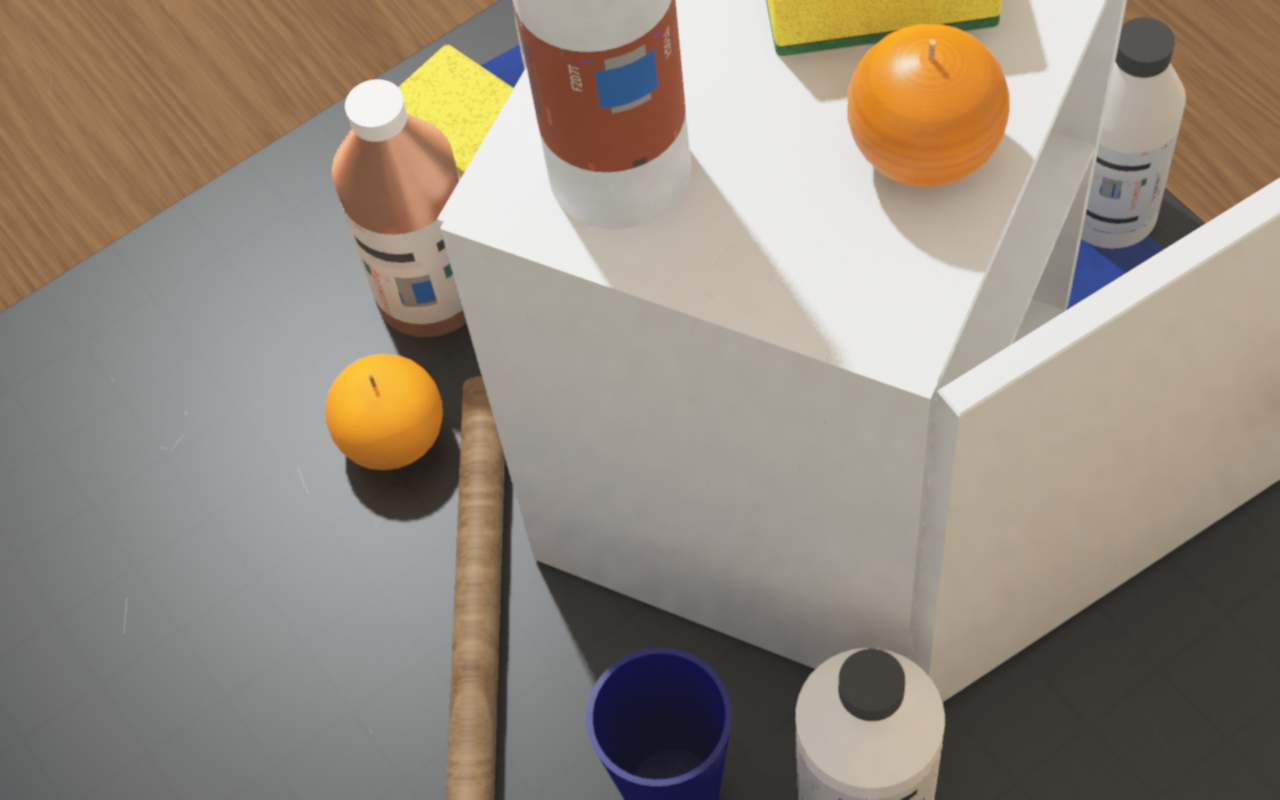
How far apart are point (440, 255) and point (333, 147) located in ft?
0.578

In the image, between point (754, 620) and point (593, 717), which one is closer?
point (593, 717)

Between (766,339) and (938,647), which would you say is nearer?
(766,339)

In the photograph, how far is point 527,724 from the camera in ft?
3.618

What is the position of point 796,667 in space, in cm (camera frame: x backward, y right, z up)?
(-110.7, 8.3, -14.1)

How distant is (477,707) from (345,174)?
290mm

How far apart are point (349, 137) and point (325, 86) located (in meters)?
1.047

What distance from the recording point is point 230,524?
1174 mm

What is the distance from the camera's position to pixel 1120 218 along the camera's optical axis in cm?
118.9

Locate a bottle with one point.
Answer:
[1135,137]

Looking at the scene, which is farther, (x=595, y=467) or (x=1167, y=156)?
(x=1167, y=156)

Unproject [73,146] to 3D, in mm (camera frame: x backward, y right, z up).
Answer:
(-2117, -572, 256)

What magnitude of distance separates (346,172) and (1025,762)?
0.470m

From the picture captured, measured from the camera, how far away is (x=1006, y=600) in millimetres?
1017

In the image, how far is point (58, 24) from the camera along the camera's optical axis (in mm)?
2198

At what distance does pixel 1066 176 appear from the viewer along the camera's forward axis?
1044 millimetres

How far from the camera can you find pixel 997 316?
3.307 feet

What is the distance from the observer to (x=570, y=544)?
1.105 metres
